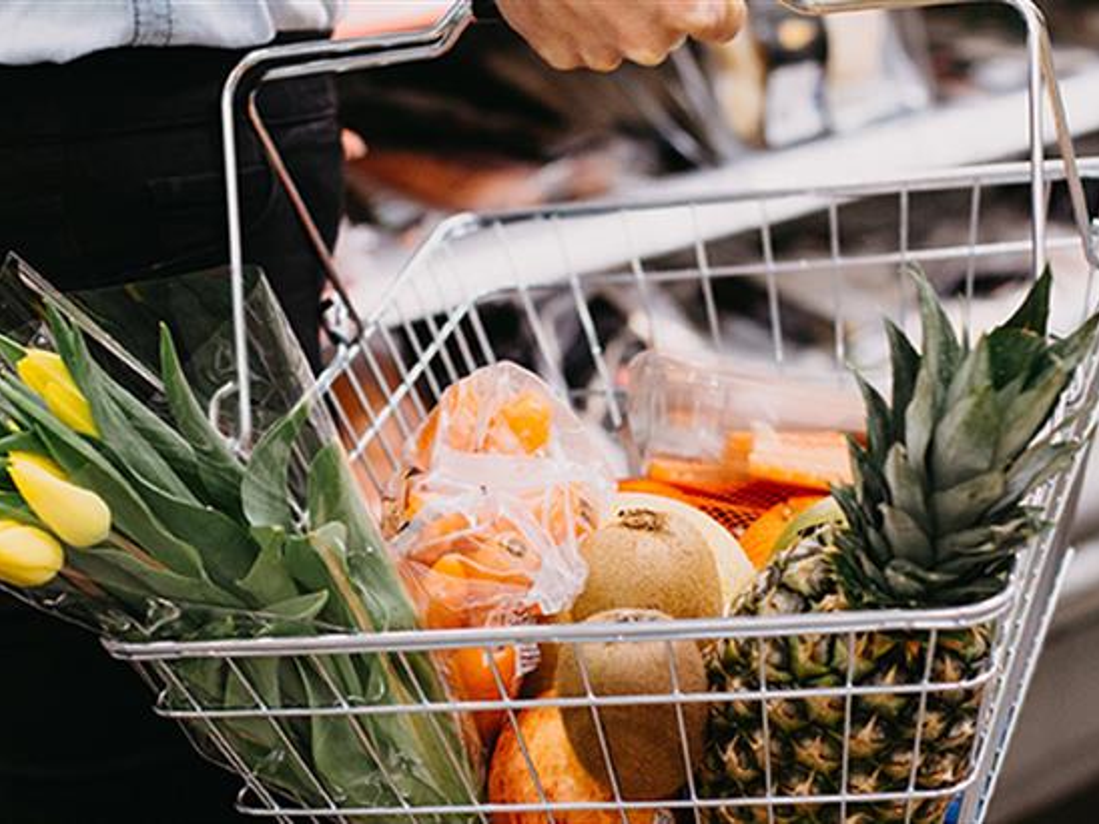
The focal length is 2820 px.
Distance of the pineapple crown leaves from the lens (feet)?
3.7 feet
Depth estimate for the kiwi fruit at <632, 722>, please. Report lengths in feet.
4.0 feet
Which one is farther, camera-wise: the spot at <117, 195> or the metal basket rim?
the spot at <117, 195>
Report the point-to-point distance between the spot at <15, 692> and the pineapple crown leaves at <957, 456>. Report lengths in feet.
2.0 feet
